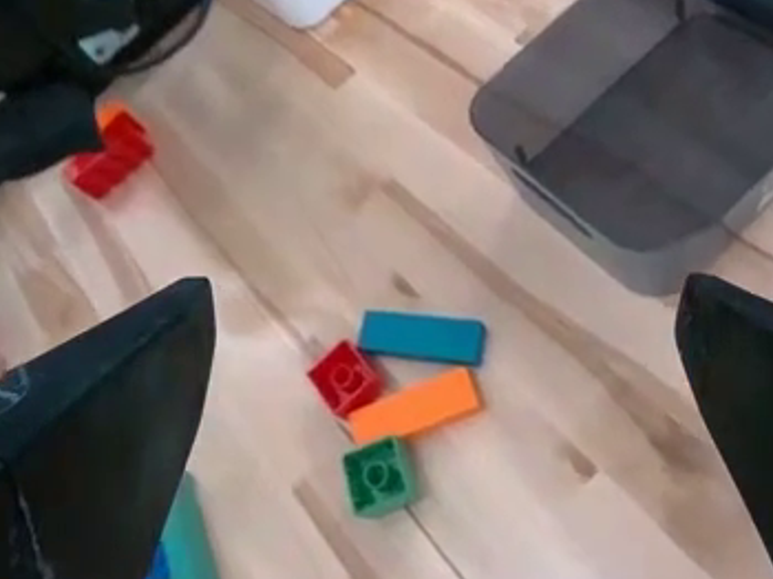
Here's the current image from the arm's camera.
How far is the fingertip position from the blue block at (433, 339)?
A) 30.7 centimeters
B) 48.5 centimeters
A
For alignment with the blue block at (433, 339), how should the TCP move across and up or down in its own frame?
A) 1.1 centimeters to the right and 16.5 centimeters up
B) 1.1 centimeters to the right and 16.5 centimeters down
B
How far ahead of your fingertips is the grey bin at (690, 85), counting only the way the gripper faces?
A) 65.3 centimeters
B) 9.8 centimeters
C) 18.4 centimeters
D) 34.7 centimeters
D
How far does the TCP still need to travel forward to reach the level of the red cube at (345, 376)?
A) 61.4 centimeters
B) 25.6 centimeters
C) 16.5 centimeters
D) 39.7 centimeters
B
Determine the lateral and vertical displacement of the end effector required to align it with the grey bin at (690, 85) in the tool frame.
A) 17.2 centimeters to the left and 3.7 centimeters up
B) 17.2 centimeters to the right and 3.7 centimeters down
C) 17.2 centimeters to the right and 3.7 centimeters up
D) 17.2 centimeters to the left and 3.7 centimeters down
B
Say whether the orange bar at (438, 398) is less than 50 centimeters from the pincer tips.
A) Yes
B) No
A
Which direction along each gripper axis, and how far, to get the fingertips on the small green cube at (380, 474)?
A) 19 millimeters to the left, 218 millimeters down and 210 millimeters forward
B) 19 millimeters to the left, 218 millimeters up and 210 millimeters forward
A
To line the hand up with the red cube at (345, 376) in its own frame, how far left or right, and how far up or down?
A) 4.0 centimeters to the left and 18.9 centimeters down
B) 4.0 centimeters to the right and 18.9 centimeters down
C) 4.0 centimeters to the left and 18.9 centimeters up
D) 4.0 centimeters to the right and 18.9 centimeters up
A
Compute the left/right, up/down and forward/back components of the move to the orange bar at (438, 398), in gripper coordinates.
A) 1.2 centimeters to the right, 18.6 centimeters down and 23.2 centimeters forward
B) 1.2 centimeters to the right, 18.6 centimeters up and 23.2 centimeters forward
A
